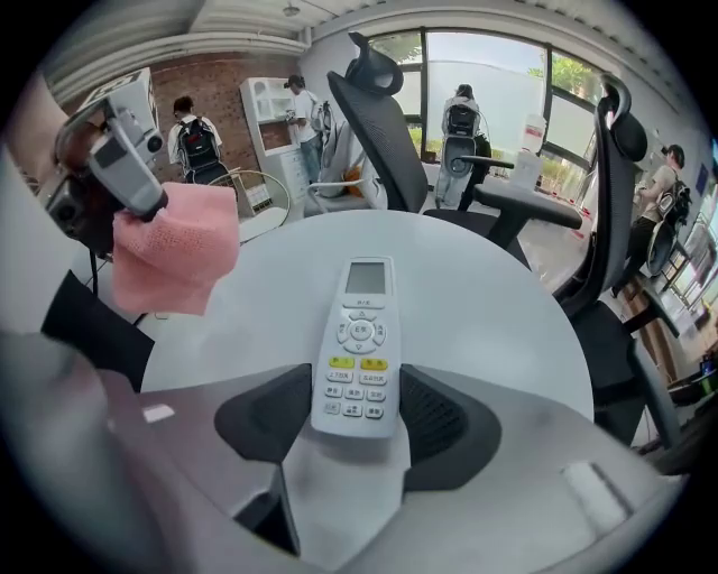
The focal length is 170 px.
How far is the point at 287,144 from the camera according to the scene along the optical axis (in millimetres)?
2178

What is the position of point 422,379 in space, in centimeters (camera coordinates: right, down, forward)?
(3.0, 4.5, 7.2)

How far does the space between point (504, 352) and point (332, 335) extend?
141 millimetres

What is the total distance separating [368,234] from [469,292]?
15.2 cm

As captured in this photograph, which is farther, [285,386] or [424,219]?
[424,219]

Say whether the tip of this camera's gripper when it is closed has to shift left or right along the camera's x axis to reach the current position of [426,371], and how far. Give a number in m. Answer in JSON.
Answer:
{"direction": "right", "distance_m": 0.042}

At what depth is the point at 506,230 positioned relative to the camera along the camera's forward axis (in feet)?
0.909

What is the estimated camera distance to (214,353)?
13.4 centimetres

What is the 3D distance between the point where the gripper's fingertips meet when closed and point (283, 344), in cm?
7.0

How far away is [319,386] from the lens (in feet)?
0.288

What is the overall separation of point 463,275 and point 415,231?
0.098m

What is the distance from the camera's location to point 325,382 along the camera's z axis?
0.088m

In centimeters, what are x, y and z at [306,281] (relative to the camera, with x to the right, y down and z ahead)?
(-6.0, -0.3, 18.9)

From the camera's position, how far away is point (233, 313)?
16.6 centimetres

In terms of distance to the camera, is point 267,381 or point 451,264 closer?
point 267,381

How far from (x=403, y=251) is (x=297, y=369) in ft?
0.575

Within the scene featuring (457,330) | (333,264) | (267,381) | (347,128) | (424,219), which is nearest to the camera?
(267,381)

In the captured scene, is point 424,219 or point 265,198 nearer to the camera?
point 424,219

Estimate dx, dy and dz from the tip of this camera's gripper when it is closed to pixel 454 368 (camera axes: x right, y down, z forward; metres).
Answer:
(0.081, 0.011, 0.006)

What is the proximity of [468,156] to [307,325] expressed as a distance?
93.3 centimetres

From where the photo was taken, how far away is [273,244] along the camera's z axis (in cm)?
24.5

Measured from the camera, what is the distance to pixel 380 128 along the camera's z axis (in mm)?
374

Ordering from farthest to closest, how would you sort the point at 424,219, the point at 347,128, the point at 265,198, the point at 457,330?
1. the point at 265,198
2. the point at 347,128
3. the point at 424,219
4. the point at 457,330

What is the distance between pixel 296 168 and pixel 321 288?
107.40 inches

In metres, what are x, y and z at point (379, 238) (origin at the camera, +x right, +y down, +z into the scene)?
(0.029, -0.065, 0.230)

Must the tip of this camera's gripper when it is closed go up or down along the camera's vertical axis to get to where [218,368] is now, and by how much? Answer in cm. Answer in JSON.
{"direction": "down", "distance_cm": 2.7}

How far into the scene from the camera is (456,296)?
0.511 ft
